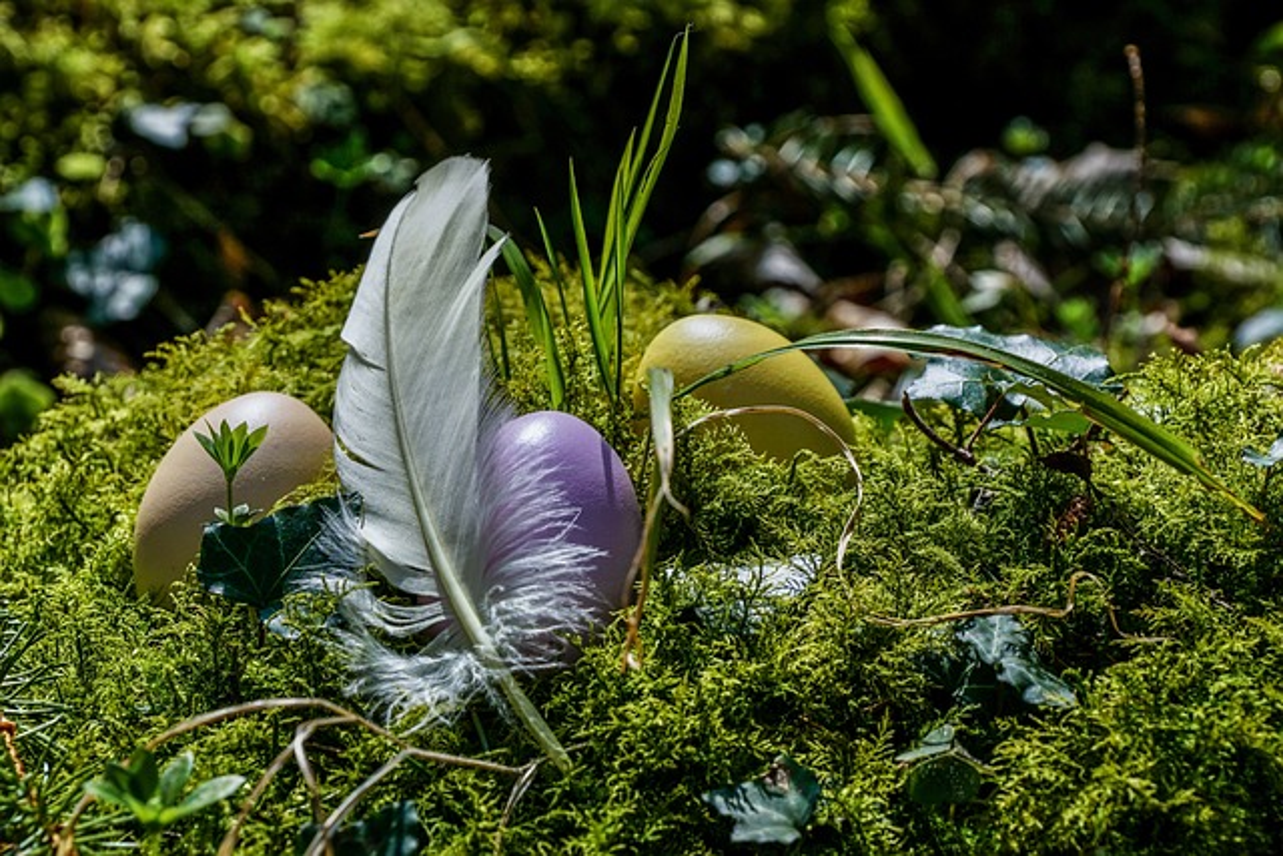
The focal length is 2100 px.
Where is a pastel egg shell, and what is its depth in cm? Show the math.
Location: (586, 494)
Endpoints: (542, 411), (628, 600)
Apparent size = √((628 - 542)² + (600 - 411)²) = 208 px
True size ≈ 5.0 cm
Depth = focal length × true size / apparent size = 2100 × 5.0 / 208 = 50.5 cm
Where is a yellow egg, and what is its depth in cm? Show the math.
Location: (750, 383)
Endpoints: (658, 335), (854, 436)
Apparent size = √((854 - 658)² + (436 - 335)²) = 220 px
True size ≈ 6.0 cm
Depth = focal length × true size / apparent size = 2100 × 6.0 / 220 = 57.3 cm
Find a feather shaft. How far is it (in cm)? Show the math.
Location: (446, 472)
Endpoints: (421, 177), (560, 766)
Apparent size = √((560 - 421)² + (766 - 177)²) = 605 px
True size ≈ 14.7 cm
Depth = focal length × true size / apparent size = 2100 × 14.7 / 605 = 51.0 cm
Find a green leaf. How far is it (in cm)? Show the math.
Location: (1029, 369)
Endpoints: (708, 373), (1261, 514)
Apparent size = √((1261 - 708)² + (514 - 373)²) = 571 px
True size ≈ 13.2 cm
Depth = focal length × true size / apparent size = 2100 × 13.2 / 571 = 48.5 cm
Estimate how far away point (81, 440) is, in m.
0.638
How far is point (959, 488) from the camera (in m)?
0.545
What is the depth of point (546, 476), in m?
0.503
